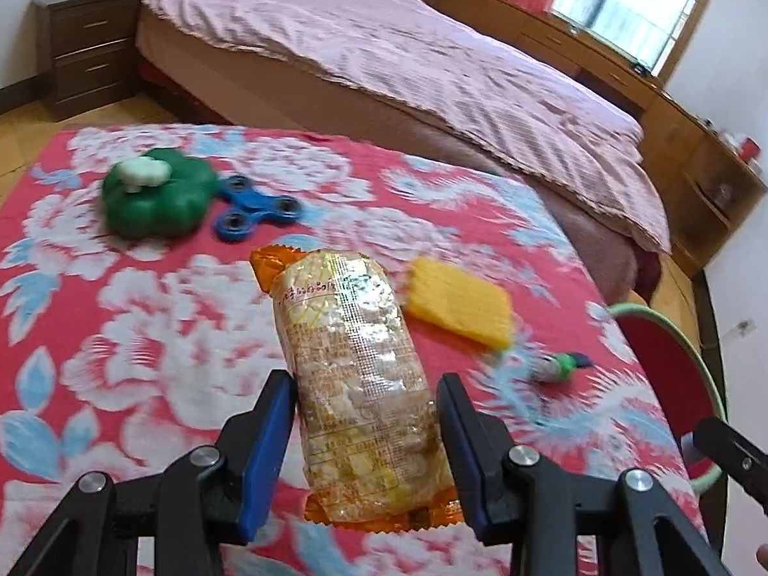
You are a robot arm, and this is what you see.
Q: If the gripper were directly over the snack packet located at (373,448) but should be over the green toy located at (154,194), which way should it shift to correct the error, right or left?
A: Left.
Q: Considering only the snack packet located at (373,448) and the yellow sponge, is the yellow sponge in the background or the foreground?
A: The background.
Q: If they were matching objects, which would take up fewer pixels in this wrist-camera shot, the green toy or the snack packet located at (373,448)?
A: The green toy.
Q: Which way, left or right, would the snack packet located at (373,448) travel in the picture if someone kicked it straight away from the green toy?
A: Right.
Q: If the image is read out row by row starting from the top, is the green toy reached after the snack packet located at (373,448)?
A: No.
